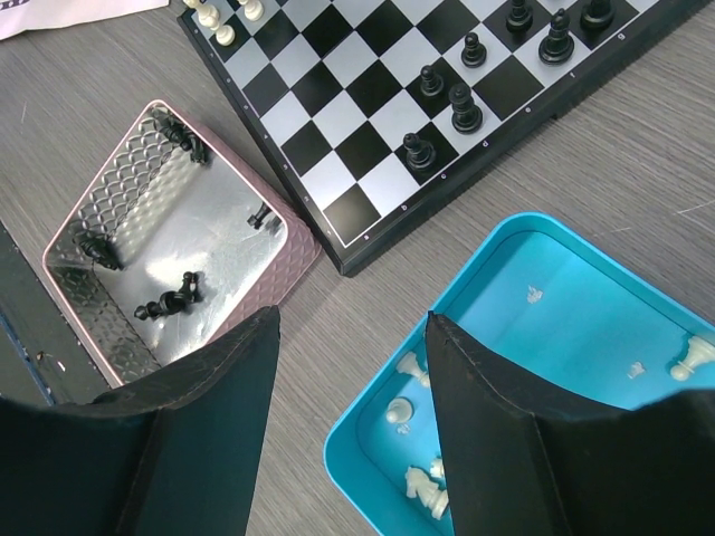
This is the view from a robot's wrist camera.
In the camera image, if the gripper moves a little to the right, is it moving toward or away from the off-white chessman at (212, 21)? Answer in JSON. -> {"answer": "away from"}
Swinging the camera right or left would put the off-white chessman at (212, 21) farther from the centre of view. Which is it? Answer in JSON. -> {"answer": "right"}
